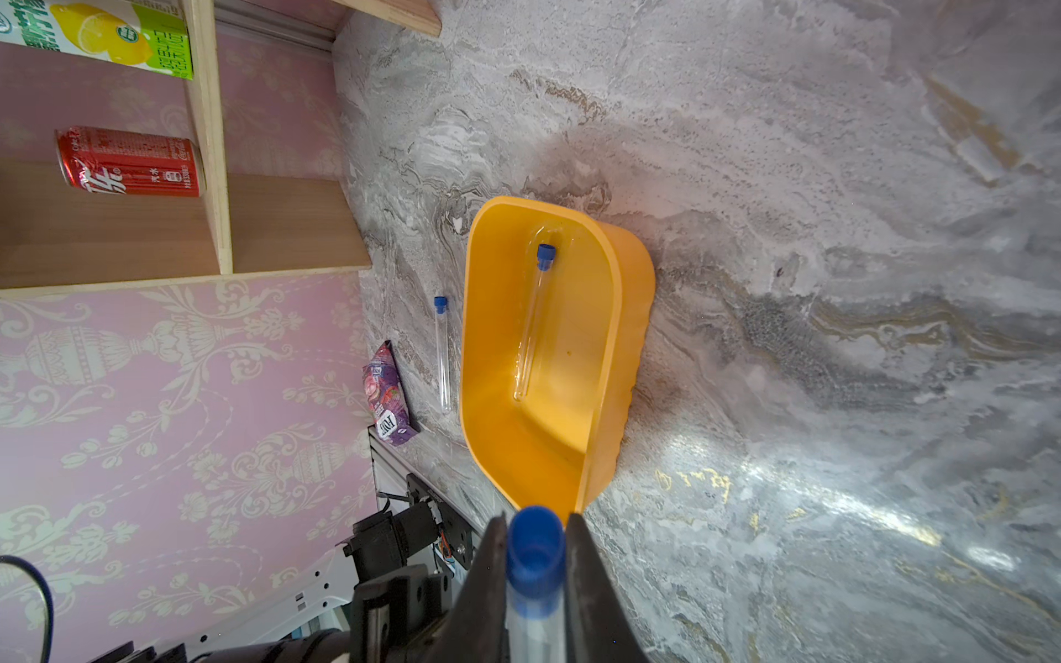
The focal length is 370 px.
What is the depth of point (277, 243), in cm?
60.0
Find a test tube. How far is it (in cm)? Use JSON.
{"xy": [547, 252], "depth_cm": 32.9}
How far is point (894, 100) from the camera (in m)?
0.171
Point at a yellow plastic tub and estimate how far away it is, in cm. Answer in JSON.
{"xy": [543, 440], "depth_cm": 38.4}
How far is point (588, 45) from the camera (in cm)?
28.4
